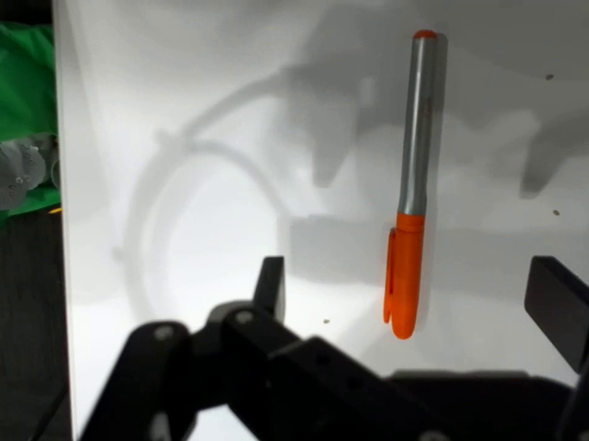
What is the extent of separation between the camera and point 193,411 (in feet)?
0.375

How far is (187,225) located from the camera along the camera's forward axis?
221 millimetres

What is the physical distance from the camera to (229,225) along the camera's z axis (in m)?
0.218

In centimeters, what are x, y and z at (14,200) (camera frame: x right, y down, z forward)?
(-53.5, -3.8, 89.5)

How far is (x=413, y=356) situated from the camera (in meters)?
0.227

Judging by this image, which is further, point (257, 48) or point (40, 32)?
point (40, 32)

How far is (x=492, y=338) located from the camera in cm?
21.9

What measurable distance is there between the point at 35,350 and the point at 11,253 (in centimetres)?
26.5

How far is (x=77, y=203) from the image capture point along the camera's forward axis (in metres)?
0.224

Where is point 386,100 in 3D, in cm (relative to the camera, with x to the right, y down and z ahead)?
(4.0, -5.2, 19.2)

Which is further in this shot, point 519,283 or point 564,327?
point 519,283

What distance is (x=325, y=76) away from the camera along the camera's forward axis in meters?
0.193

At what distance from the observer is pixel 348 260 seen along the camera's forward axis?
21.6cm

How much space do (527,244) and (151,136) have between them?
181 mm

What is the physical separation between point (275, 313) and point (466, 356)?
0.458 ft

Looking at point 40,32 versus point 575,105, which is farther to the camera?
point 40,32

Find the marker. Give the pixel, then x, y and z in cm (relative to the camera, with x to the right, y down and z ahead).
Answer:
(413, 190), at (5.3, -1.4, 19.8)

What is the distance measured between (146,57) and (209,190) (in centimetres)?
6.3
